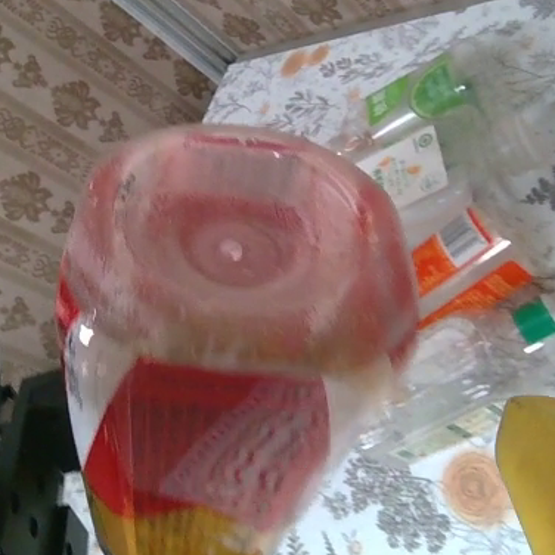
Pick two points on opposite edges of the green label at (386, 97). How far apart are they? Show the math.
True size ~ 3.9 cm
Edges: (368, 114), (406, 81)
Apparent size = sqrt((406 - 368)**2 + (114 - 81)**2) = 50 px
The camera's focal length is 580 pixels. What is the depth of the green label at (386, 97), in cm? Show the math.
Depth = focal length * true size / apparent size = 580 * 3.9 / 50 = 45.2 cm
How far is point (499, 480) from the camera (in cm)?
33.3
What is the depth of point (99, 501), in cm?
14.1
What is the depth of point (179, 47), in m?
0.855
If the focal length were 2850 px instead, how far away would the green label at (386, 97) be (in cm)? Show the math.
Depth = focal length * true size / apparent size = 2850 * 3.9 / 50 = 222.3 cm
